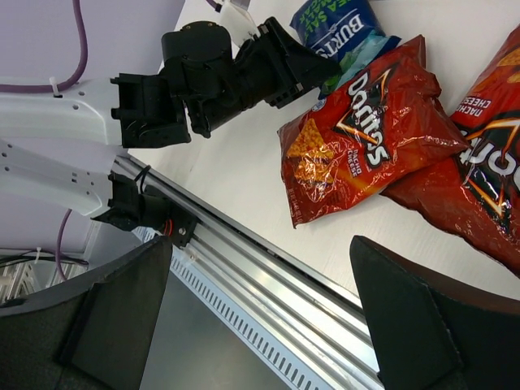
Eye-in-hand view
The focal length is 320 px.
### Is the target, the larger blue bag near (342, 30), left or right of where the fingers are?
Easy: right.

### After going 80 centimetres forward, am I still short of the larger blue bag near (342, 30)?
no

